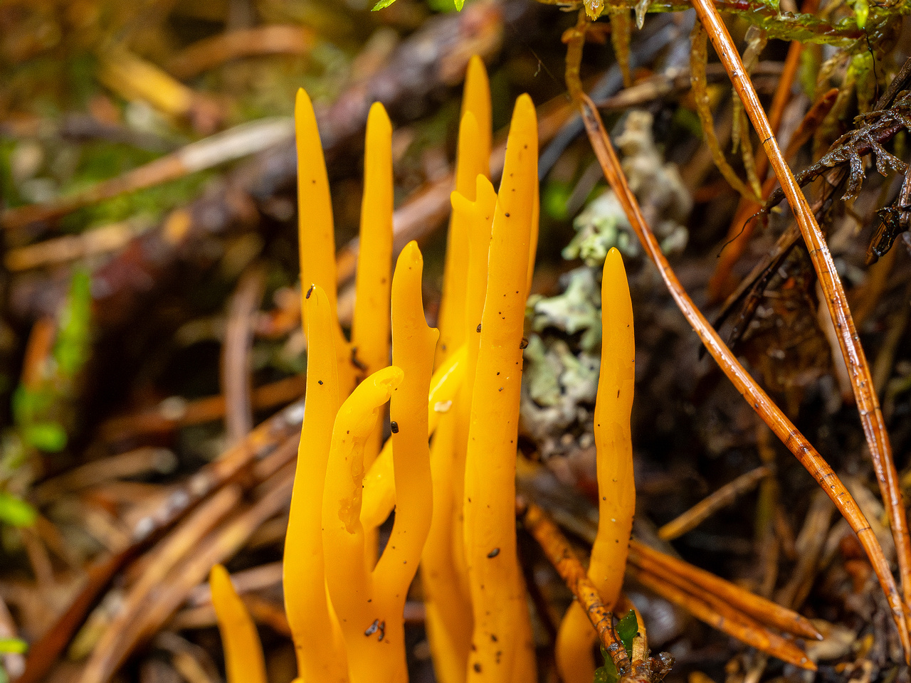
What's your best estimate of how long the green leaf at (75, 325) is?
Approx. 0.4 inches.

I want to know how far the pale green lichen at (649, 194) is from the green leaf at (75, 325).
Approx. 2.1 inches.

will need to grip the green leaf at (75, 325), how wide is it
Approx. 0.1 inches.

